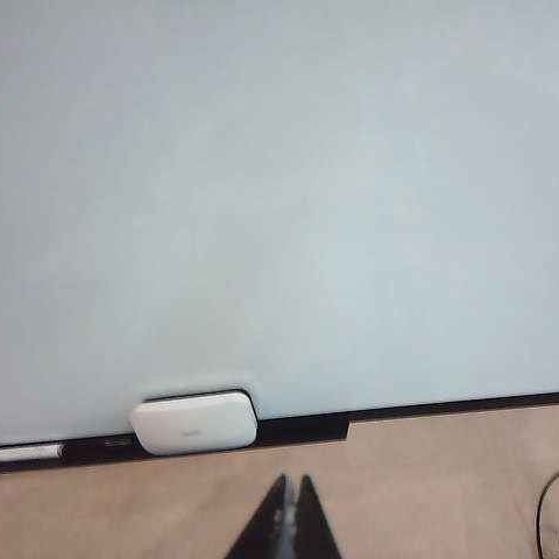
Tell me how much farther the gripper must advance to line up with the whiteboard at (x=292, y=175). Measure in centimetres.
36.8 cm.
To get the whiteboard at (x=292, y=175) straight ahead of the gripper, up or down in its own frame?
Down.
